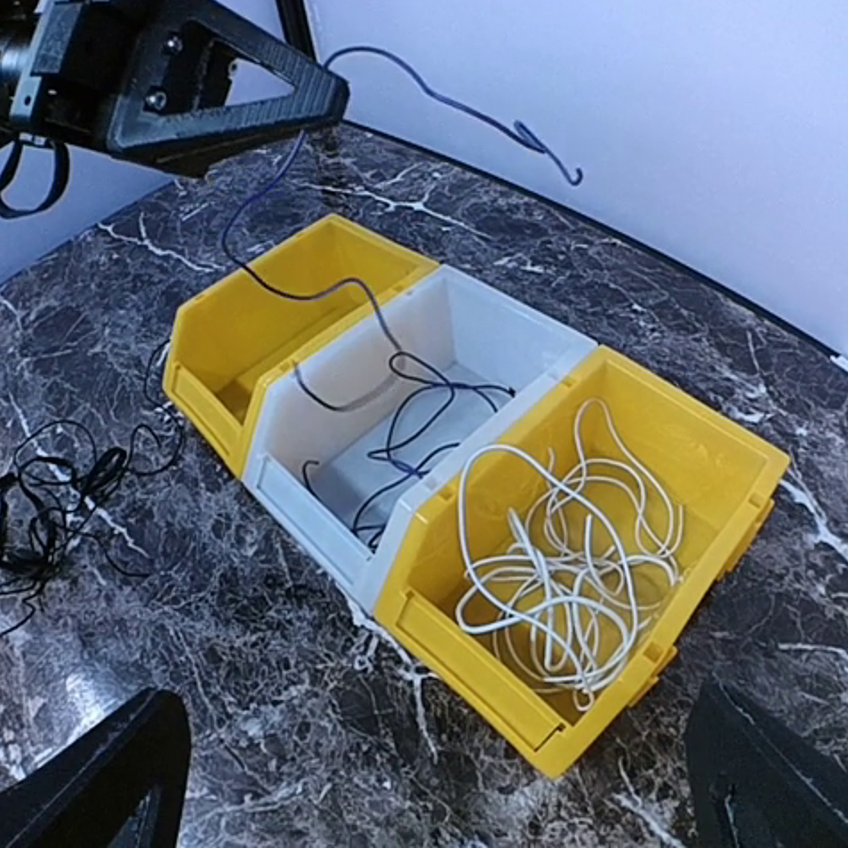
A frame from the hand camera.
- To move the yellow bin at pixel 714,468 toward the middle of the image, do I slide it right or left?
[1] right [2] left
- 2
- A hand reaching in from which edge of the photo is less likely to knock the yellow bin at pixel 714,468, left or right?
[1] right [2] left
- 2
